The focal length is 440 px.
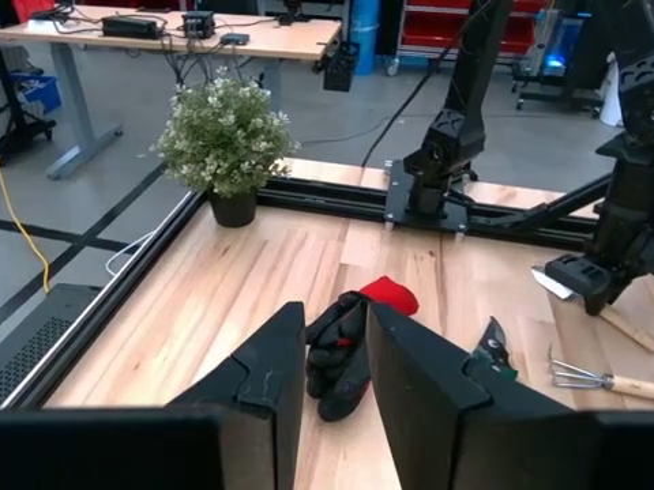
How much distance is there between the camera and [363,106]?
3598 mm

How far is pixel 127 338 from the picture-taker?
0.495 m

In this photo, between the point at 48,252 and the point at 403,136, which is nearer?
the point at 48,252

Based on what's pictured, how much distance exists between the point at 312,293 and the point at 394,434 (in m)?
0.493

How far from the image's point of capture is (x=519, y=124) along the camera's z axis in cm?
343.5

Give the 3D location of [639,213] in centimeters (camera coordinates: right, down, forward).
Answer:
(32.6, -3.3, 48.0)

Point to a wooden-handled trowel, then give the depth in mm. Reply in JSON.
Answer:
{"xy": [635, 332], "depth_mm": 548}

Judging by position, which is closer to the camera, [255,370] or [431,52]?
[255,370]

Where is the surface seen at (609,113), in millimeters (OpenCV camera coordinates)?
(2148, -1001, 3494)

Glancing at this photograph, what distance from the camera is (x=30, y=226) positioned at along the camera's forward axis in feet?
6.818

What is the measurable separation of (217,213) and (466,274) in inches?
14.90

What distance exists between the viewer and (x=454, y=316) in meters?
0.558

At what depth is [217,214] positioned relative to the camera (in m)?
0.679

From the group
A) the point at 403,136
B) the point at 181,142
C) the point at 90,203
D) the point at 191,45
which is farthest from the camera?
the point at 403,136

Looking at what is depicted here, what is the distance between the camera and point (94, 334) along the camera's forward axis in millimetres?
490

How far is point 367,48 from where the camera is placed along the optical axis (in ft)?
12.893

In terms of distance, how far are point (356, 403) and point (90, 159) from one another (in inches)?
109.70

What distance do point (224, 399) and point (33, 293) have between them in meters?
2.043
